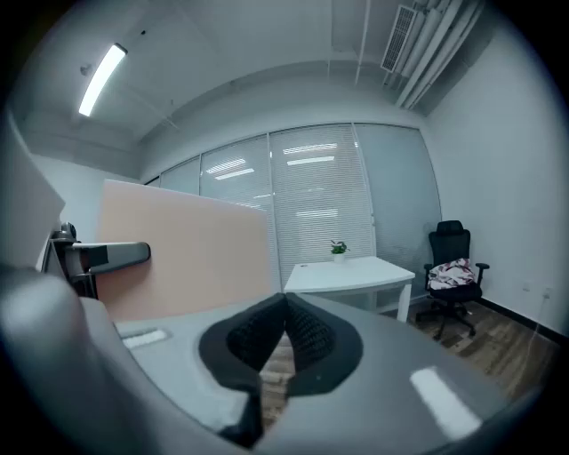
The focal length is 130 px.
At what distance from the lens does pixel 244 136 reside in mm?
1626

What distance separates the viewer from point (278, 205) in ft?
5.04

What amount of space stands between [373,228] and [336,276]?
86.5 centimetres

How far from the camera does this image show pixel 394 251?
1300mm

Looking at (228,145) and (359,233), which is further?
(228,145)

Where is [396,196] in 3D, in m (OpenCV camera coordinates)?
(1.330, -0.357, 1.303)

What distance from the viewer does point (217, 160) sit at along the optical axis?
5.621ft

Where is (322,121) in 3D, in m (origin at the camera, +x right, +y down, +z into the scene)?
(0.492, -1.395, 1.470)

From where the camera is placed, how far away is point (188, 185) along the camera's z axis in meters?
1.79

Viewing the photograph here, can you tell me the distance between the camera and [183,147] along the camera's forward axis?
1.85 meters

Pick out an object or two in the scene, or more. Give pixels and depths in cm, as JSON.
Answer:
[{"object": "table", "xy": [348, 274], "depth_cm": 85.3}]

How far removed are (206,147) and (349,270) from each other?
2.46 meters

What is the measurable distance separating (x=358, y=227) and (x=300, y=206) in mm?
691

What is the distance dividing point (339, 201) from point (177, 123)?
3.45 m

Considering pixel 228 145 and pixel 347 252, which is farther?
pixel 228 145

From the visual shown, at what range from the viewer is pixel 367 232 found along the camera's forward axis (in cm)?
135.9

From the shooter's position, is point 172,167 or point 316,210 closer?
point 316,210

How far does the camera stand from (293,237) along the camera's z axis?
1.50 metres
